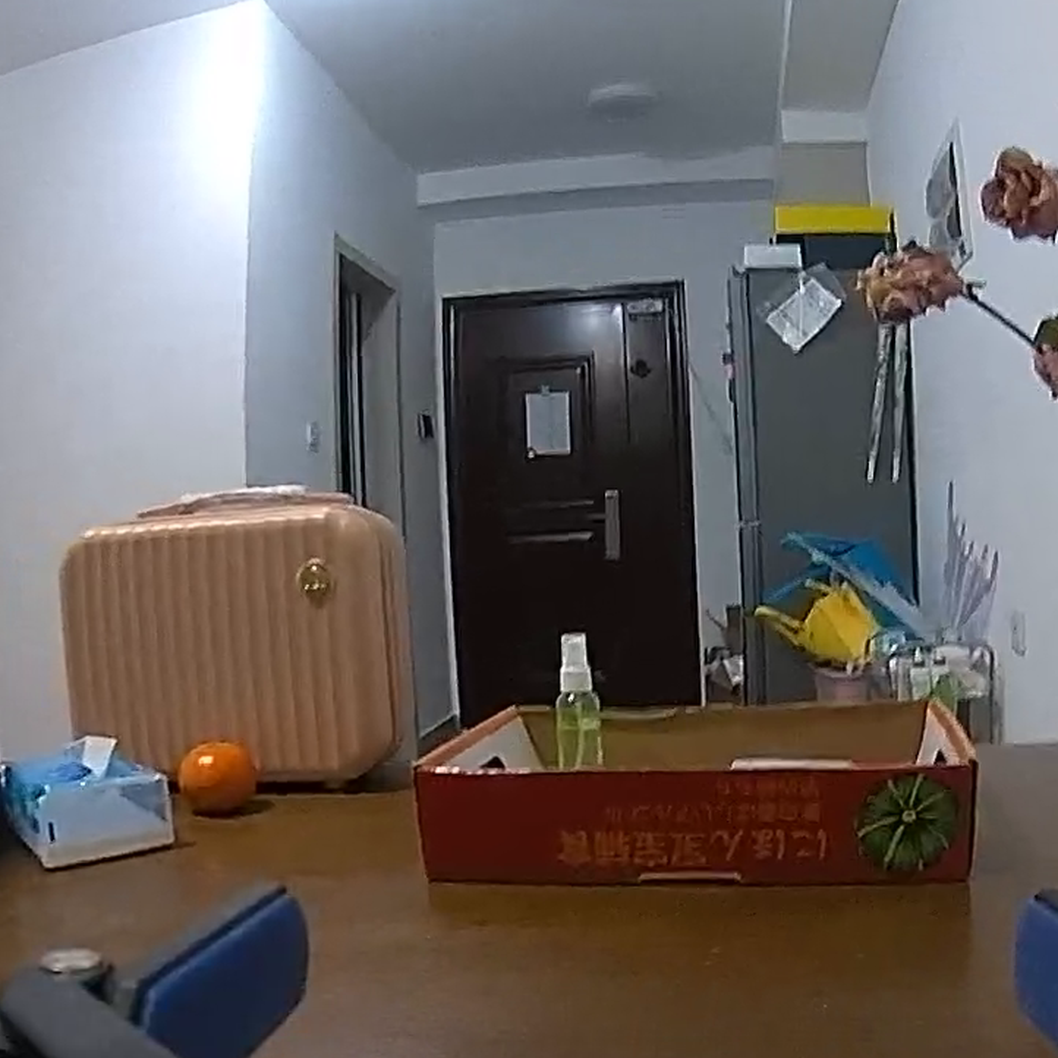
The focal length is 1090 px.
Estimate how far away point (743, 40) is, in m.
3.561
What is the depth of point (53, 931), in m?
0.535
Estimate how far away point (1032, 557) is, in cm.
209.3
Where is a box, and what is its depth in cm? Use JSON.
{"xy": [748, 796], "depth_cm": 60.8}
